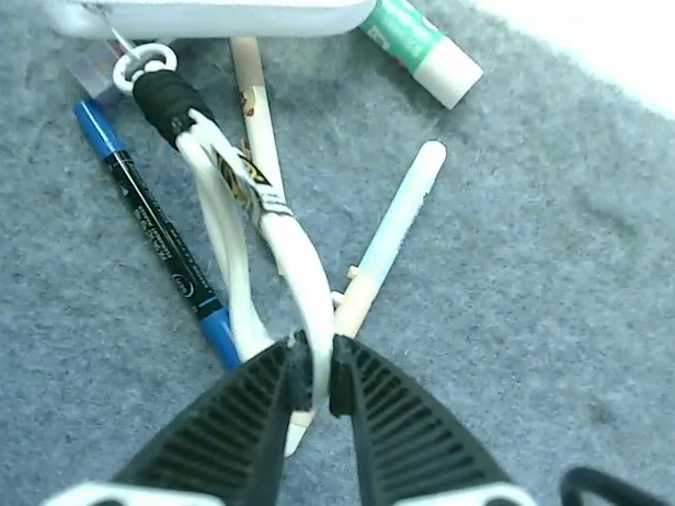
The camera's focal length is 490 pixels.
What's the range from the camera to point 606,404? Use a full sentence. Point 606,404 has a depth from the camera of 21.0 centimeters.
Check: point 203,251 nearer than 46 centimeters to camera? (Y/N) Y
What's the distance from my viewpoint to point 425,153? Use a full sentence. The distance from the camera to point 425,153 comes out to 20.2 centimeters.
Say the depth of point 246,395. Use a full sentence. Measured from the camera, point 246,395 is 10.3 centimeters away.
Give the depth of point 605,237 relative to the camera. Use a full sentence. The image puts point 605,237 at a depth of 21.2 centimeters.
depth of point 75,234
Use a full sentence. In this image, the depth of point 75,234 is roughly 20.4 centimeters.
What is the distance between the camera and point 299,372? Use a full sentence. Point 299,372 has a depth from the camera of 11.8 centimeters.
